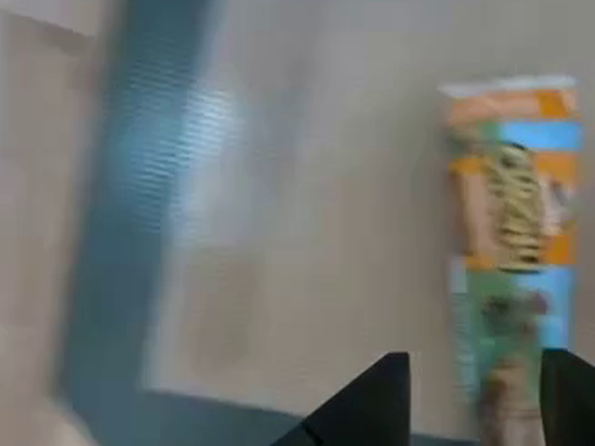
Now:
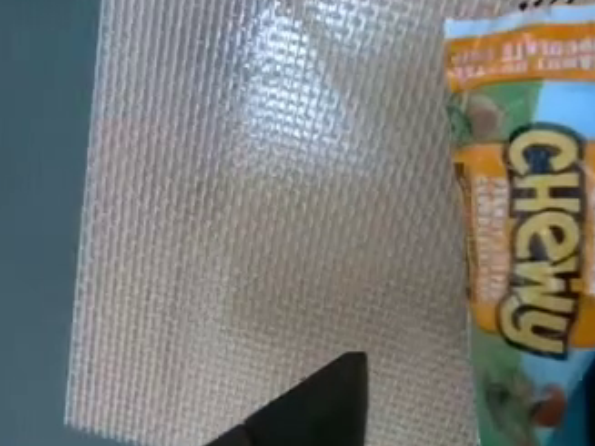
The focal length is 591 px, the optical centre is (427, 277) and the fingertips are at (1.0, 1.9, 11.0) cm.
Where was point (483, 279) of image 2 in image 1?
[479, 239]
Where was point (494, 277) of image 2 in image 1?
[486, 236]
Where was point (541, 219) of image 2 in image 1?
[514, 195]
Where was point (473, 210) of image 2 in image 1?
[469, 197]
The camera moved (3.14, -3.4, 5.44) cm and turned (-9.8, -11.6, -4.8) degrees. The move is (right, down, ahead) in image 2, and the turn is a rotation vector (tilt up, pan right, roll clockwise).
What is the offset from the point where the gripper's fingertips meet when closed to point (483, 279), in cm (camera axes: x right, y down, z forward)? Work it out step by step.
In image 1: (479, 239)
Lens distortion: small
Corrected for the turn = (479, 239) rotated by (9.8, 11.6, 4.8) degrees = (614, 141)
Shift in y = 141 - 279 = -138 px
Pixels from centre = 141 - 277 = -136 px
Depth = (focal length × move down - pixels from centre × move ahead) / shift = (591 × (-3.4) - (-136) × 5.44) / (-138) = (-2009.4 - (-739.84)) / (-138) = -1269.56 / (-138) = 9.2 cm
Right of the camera = (x - centre x) × depth / focal length = (483 - 427) × 9.2 / 591 = 0.9 cm
Down from the camera = (y - centre y) × depth / focal length = (279 - 277) × 9.2 / 591 = 0.0 cm
From the fingertips = (right, down, depth) - fingertips = (0.9, 0.0, 9.2) - (1.0, 1.9, 11.0) = (-0.1, -1.9, -1.8) cm
Between the fingers? no
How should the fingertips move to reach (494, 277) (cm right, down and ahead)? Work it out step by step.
In image 1: (486, 236)
Lens distortion: small
Corrected for the turn = (486, 236) rotated by (9.8, 11.6, 4.8) degrees = (623, 139)
Shift in y = 139 - 277 = -138 px
Pixels from centre = 139 - 277 = -138 px
Depth = (focal length × move down - pixels from centre × move ahead) / shift = (591 × (-3.4) - (-138) × 5.44) / (-138) = (-2009.4 - (-750.72)) / (-138) = -1258.68 / (-138) = 9.1 cm
Right of the camera = (x - centre x) × depth / focal length = (494 - 427) × 9.1 / 591 = 1.0 cm
Down from the camera = (y - centre y) × depth / focal length = (277 - 277) × 9.1 / 591 = 0.0 cm
From the fingertips = (right, down, depth) - fingertips = (1.0, 0.0, 9.1) - (1.0, 1.9, 11.0) = (0.0, -1.9, -1.9) cm
Between the fingers? no
